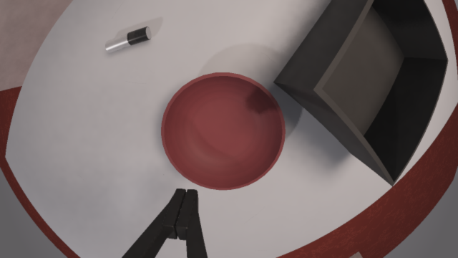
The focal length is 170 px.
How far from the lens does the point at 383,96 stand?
0.163 meters

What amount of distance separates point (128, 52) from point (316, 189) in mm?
282

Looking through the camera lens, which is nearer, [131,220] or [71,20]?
[71,20]

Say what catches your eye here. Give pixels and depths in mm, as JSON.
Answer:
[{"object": "battery", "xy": [128, 39], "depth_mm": 131}, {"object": "bowl", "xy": [223, 131], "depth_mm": 172}, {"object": "bin", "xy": [371, 78], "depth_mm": 156}]

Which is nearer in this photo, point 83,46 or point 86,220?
point 83,46

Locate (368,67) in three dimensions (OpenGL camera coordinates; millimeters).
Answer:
(170, 75, -152)

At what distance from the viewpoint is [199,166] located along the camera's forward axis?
0.172 metres

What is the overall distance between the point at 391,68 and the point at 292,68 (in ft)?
0.563

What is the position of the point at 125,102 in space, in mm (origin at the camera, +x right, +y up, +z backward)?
(-113, 29, -163)

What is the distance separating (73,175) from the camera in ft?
0.635

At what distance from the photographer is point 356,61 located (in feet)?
0.494

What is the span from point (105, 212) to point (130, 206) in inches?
2.72

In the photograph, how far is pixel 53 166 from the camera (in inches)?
7.49

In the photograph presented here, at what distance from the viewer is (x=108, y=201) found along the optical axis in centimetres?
20.7

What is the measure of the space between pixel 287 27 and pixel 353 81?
0.098 meters

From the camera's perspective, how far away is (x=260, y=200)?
8.07 inches

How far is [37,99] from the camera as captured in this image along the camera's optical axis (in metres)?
0.153
